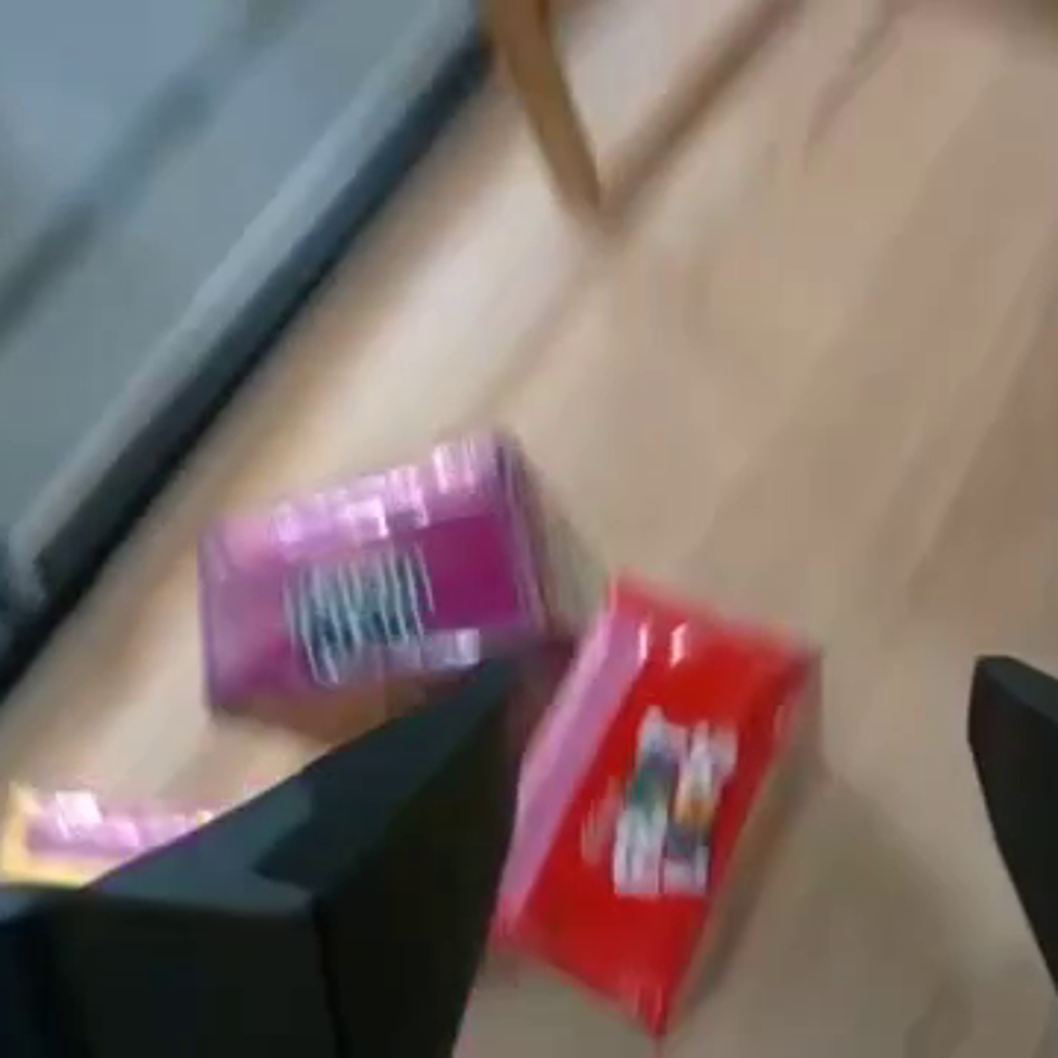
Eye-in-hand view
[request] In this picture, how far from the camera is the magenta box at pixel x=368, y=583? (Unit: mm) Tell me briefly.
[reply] The magenta box at pixel x=368, y=583 has a depth from the camera of 191 millimeters.
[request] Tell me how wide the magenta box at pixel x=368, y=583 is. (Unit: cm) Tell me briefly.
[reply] The width of the magenta box at pixel x=368, y=583 is 4.3 centimeters.
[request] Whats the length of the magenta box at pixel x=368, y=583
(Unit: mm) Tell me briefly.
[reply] The actual length of the magenta box at pixel x=368, y=583 is close to 71 millimeters.
